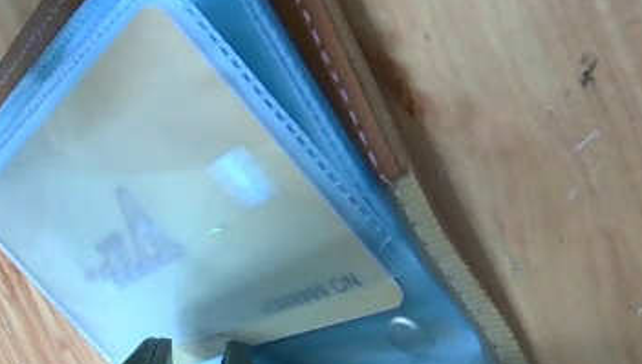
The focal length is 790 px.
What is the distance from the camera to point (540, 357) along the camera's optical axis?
0.110m

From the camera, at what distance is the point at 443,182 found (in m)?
0.110

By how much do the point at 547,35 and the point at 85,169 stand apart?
0.078 m

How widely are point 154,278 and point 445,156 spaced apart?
0.059 metres

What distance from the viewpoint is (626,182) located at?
95 mm

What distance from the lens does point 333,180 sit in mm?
107

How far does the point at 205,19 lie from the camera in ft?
0.355

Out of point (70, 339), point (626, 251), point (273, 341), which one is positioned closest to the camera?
point (626, 251)

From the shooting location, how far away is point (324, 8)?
0.348 feet

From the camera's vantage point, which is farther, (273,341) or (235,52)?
(273,341)

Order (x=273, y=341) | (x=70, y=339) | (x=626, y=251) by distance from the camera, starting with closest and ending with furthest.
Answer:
(x=626, y=251)
(x=273, y=341)
(x=70, y=339)

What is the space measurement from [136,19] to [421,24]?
0.128 ft

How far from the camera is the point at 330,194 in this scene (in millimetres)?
108

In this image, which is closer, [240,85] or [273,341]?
[240,85]

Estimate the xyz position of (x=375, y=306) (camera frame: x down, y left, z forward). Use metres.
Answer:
(0.018, -0.008, 0.115)

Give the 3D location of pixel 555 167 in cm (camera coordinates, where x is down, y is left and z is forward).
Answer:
(-0.2, -2.8, 10.0)

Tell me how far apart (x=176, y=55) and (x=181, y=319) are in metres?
0.054

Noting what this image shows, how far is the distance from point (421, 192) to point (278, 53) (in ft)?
0.087

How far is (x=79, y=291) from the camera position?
155mm

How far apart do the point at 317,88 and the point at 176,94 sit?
0.83 inches

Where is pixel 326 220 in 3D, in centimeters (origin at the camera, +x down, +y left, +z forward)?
(0.5, 0.0, 11.1)

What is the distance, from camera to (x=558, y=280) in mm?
104

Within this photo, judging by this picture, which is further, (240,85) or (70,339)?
(70,339)
